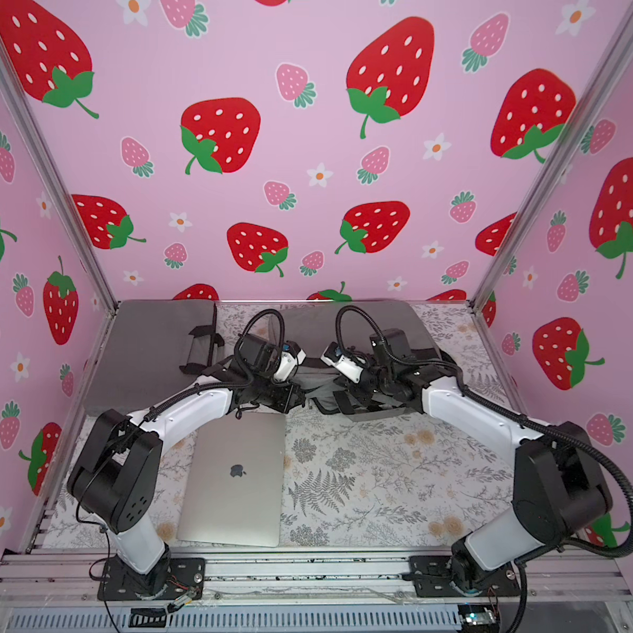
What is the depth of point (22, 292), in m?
0.847
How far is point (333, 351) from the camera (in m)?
0.783
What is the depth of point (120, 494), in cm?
46.1
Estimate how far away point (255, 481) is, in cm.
88.1
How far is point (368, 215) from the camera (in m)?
1.046
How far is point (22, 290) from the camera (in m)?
0.844
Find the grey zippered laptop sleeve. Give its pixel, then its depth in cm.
(149, 346), 109.7 cm
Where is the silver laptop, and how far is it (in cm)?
(232, 495), 86.8 cm
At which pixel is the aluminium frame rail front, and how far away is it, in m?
(36, 579), 0.766 m
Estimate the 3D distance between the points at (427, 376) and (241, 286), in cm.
72.4
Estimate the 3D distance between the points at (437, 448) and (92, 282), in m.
1.072
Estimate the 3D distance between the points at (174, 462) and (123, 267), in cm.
60.8
